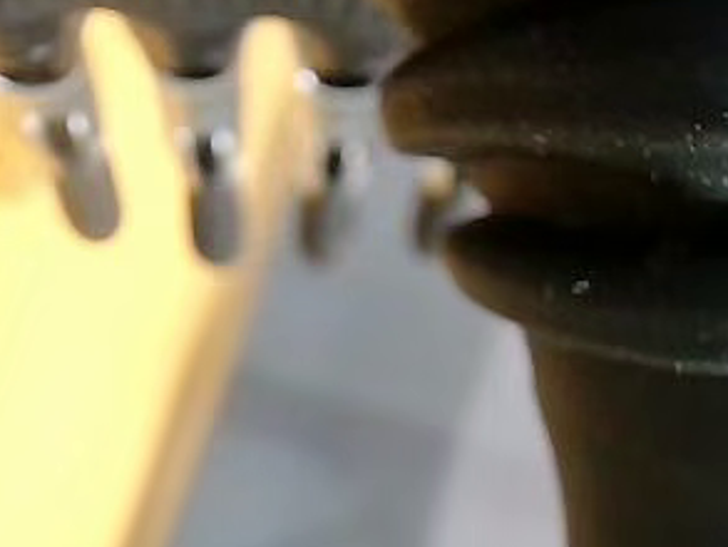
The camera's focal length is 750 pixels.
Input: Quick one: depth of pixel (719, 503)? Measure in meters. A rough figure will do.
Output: 0.06
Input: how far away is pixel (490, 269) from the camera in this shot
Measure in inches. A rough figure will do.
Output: 3
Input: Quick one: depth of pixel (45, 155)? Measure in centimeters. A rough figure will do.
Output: 13
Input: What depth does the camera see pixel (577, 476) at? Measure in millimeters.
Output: 74
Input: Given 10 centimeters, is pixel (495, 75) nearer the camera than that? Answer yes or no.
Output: Yes.
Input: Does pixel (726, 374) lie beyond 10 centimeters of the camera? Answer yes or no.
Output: No.
